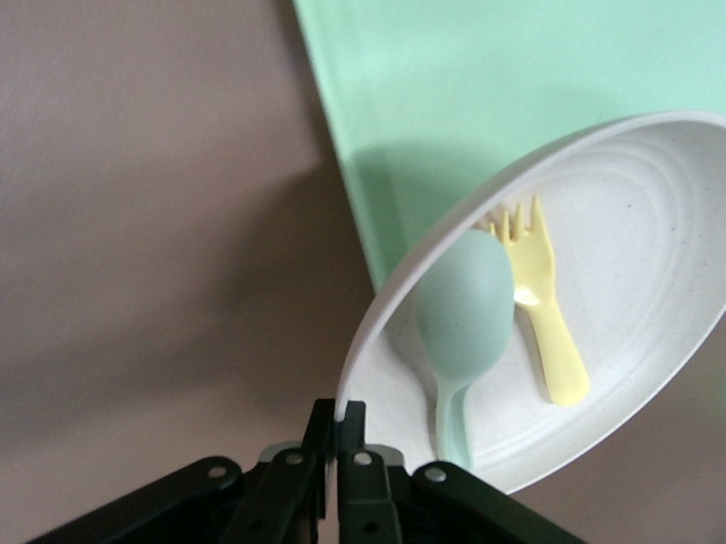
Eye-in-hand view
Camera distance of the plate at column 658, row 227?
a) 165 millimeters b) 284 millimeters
a) 165 millimeters
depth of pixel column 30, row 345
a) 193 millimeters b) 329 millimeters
a) 193 millimeters
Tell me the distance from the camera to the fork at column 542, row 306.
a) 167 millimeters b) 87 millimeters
a) 167 millimeters
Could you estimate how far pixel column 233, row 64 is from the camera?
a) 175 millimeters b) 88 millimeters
a) 175 millimeters
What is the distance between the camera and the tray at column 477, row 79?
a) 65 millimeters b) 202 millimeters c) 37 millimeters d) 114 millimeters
b) 202 millimeters
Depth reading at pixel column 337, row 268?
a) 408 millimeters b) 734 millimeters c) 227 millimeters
c) 227 millimeters
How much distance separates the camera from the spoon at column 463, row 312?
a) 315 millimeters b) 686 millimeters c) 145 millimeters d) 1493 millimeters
c) 145 millimeters
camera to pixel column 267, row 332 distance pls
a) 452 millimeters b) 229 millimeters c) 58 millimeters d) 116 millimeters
b) 229 millimeters
